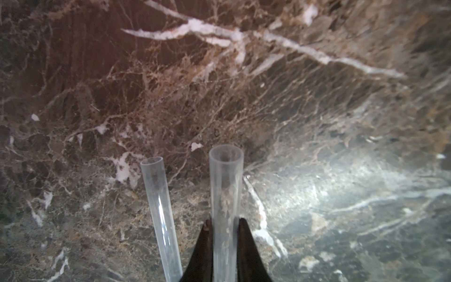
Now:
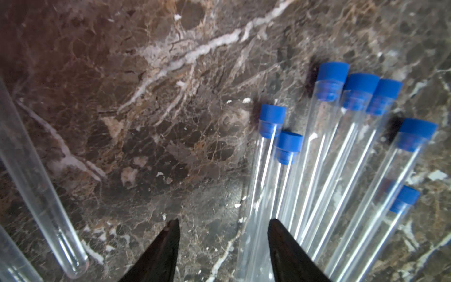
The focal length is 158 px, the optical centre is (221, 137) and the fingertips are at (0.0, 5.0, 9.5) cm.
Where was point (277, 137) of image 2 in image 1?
out of view
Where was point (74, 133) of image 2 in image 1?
[279, 215]
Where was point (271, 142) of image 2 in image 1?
out of view
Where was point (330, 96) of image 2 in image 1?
out of view
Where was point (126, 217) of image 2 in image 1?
out of view
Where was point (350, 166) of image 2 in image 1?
out of view
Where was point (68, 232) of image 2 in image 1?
out of view
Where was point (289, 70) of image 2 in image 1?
out of view
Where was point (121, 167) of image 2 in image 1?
[305, 254]
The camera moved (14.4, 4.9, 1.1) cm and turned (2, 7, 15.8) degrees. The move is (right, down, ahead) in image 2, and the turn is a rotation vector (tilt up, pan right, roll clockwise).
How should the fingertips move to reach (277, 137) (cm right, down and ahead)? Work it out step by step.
In image 1: out of view, so can't triangulate
Depth ≈ 10.7 cm
Right of the camera = (x - centre x) · depth / focal length = (277 - 221) · 10.7 / 158 = 3.8 cm
Down from the camera = (y - centre y) · depth / focal length = (137 - 137) · 10.7 / 158 = 0.0 cm
From the fingertips = (right, down, depth) - fingertips = (3.8, 0.0, 10.7) - (0.0, 5.0, 9.5) = (3.8, -5.0, 1.2) cm
Between the fingers? no
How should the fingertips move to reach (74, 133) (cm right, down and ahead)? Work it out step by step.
In image 1: (279, 215)
Lens distortion: small
Corrected for the turn = (279, 215) rotated by (-2, -7, -15.8) degrees = (278, 203)
Shift in x = 278 - 74 = 204 px
Pixels from centre = 278 - 221 = 57 px
Depth = (focal length · move right - pixels from centre · move ahead) / shift = (158 · 14.4 - 57 · 1.1) / 204 = (2275.2 - 62.7) / 204 = 2212.5 / 204 = 10.8 cm
Right of the camera = (x - centre x) · depth / focal length = (74 - 221) · 10.8 / 158 = -10.0 cm
Down from the camera = (y - centre y) · depth / focal length = (133 - 137) · 10.8 / 158 = -0.3 cm
From the fingertips = (right, down, depth) - fingertips = (-10.0, -0.3, 10.8) - (0.0, 5.0, 9.5) = (-10.0, -5.3, 1.3) cm
Between the fingers? no
